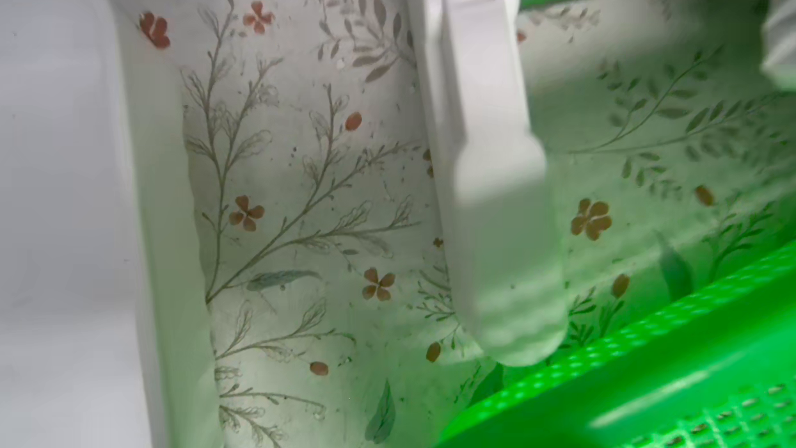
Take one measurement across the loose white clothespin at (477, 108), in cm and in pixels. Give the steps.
True span ~ 3.3 cm
Edge pixels: (425, 116), (527, 101)
Span in the image = sqrt((527 - 425)**2 + (116 - 101)**2) = 103 px
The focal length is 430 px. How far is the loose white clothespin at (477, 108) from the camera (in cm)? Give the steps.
Depth = focal length * true span / span in the image = 430 * 3.3 / 103 = 13.8 cm
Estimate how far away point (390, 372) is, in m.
0.182
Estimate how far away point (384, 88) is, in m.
0.177
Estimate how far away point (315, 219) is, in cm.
18.0
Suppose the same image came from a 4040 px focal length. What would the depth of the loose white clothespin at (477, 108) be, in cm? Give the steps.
Depth = focal length * true span / span in the image = 4040 * 3.3 / 103 = 129.4 cm
